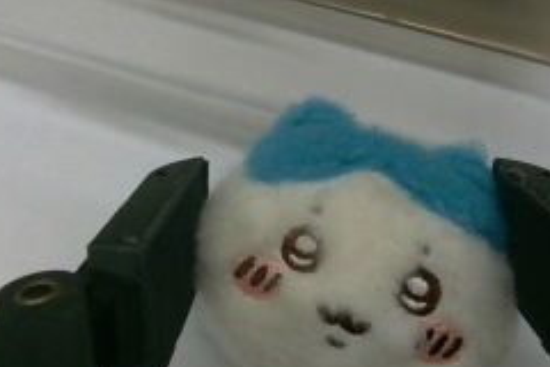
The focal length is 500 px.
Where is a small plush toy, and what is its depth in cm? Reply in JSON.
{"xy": [356, 278], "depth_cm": 7.0}
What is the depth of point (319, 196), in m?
0.075
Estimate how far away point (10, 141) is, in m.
0.139
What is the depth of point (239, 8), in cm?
15.4
